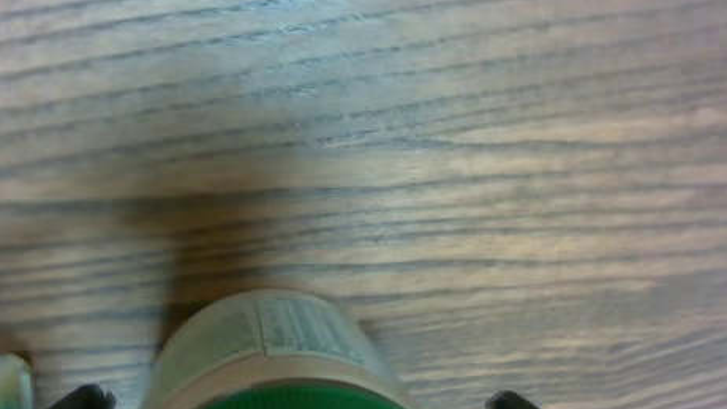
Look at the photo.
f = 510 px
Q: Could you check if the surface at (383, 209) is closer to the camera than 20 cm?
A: Yes
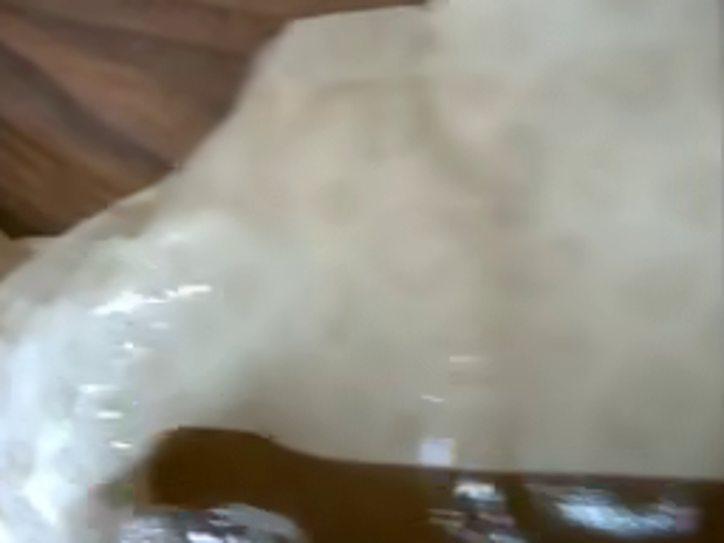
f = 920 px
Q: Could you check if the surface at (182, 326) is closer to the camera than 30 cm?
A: Yes
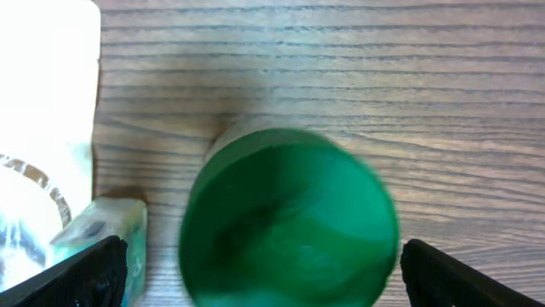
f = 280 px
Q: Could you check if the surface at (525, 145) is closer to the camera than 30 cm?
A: Yes
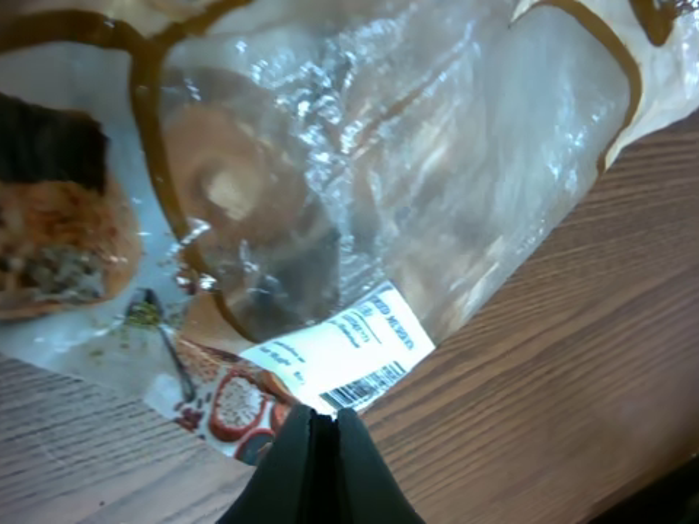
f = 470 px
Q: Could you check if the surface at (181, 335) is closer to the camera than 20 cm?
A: Yes
